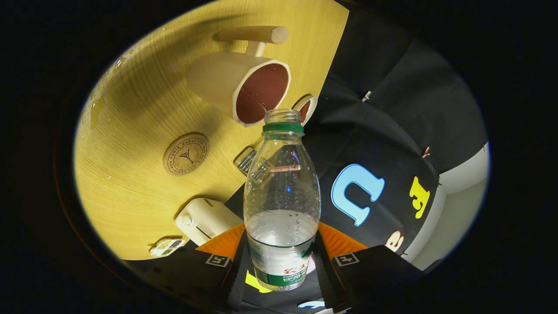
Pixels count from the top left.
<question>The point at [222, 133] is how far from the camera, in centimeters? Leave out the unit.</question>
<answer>28.3</answer>
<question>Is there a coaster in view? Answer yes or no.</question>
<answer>Yes.</answer>
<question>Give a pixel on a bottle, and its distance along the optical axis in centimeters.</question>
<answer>[282, 187], 9.4 centimeters</answer>
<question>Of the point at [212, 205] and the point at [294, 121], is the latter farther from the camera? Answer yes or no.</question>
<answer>No.</answer>
